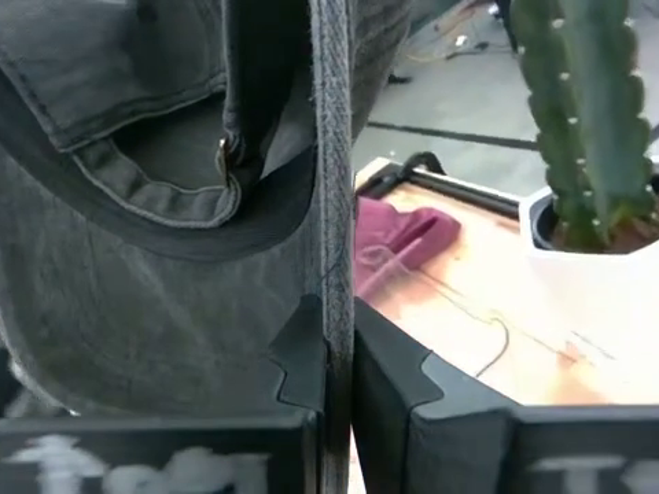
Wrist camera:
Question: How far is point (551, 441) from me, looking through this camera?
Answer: Approx. 0.037 meters.

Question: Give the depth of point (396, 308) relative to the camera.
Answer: Approx. 0.617 meters.

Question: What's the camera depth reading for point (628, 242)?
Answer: Approx. 0.339 meters.

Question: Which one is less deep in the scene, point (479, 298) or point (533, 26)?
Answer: Point (533, 26).

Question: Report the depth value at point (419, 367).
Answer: Approx. 0.071 meters.

